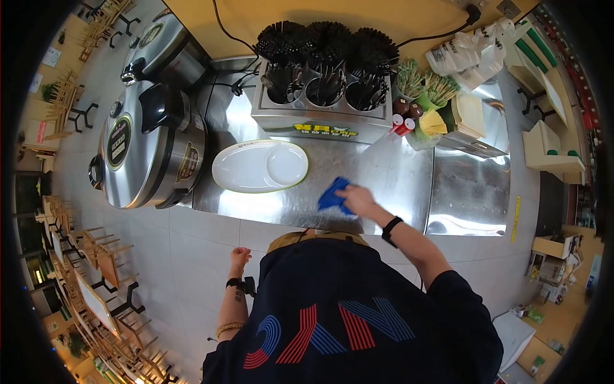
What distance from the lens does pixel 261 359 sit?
0.598 feet

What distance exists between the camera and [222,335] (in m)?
0.35

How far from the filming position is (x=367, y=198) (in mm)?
592

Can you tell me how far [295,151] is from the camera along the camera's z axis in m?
0.66

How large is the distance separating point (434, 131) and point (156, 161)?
3.184ft

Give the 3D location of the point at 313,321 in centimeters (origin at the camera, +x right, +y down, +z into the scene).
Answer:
(0.3, 17.5, 22.7)

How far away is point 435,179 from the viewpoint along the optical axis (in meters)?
0.71

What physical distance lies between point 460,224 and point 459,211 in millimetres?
1617

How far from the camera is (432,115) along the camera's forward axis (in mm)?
625

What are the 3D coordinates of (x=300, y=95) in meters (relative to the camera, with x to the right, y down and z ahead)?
(-0.029, -0.270, 0.495)

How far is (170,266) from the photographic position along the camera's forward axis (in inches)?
60.55

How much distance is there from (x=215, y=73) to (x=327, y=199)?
0.77 metres

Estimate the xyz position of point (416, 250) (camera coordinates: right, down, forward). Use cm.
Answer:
(24.9, 13.6, 40.5)

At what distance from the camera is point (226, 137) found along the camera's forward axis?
31.14 inches

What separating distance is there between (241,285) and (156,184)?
16.49 inches

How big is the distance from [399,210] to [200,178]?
0.80 metres

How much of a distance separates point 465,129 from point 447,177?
0.757 ft

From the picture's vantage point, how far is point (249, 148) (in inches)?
26.74
